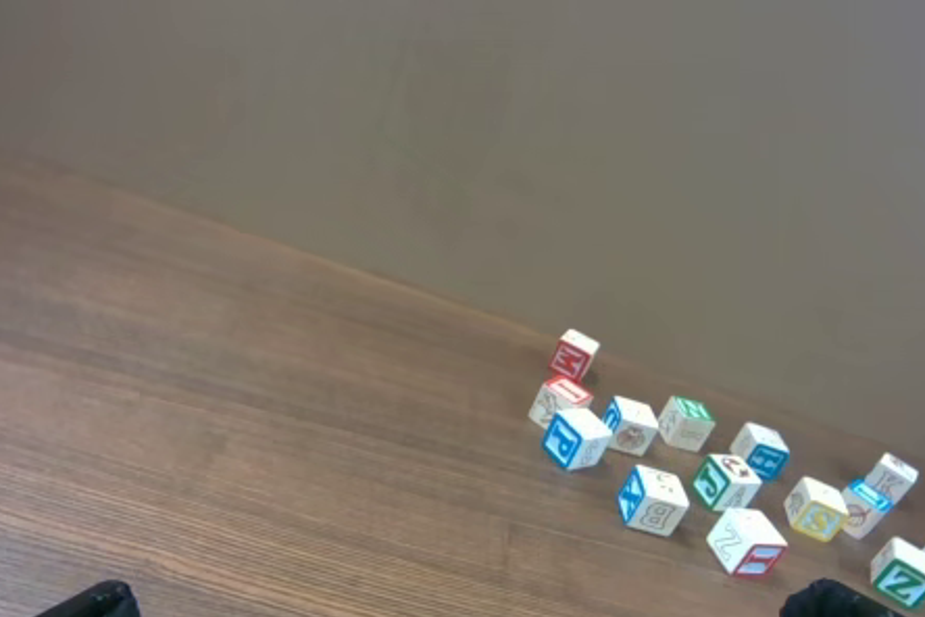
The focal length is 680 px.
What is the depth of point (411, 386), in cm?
48.1
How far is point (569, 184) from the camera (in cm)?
58.4
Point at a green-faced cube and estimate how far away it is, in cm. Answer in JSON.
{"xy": [726, 482], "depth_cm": 46.8}
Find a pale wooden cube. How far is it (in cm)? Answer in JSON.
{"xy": [748, 545], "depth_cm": 41.3}
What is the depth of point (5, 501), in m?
0.289
